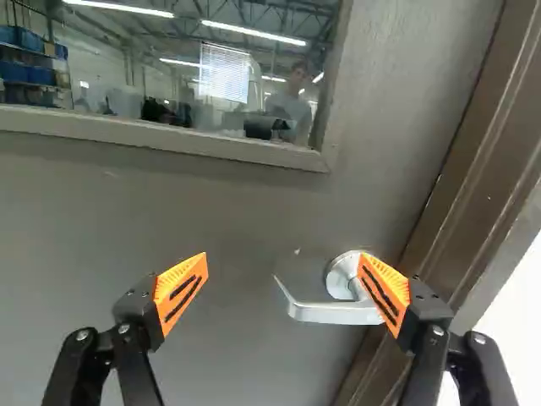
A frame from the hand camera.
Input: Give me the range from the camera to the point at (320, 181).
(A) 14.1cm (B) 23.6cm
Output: B
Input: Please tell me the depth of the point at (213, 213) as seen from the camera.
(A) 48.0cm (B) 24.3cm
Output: B
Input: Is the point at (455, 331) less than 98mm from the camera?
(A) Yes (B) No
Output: B
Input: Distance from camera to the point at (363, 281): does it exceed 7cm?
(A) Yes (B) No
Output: A
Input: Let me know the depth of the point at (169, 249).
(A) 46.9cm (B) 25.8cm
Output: B
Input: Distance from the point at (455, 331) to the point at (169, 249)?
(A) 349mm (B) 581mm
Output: A
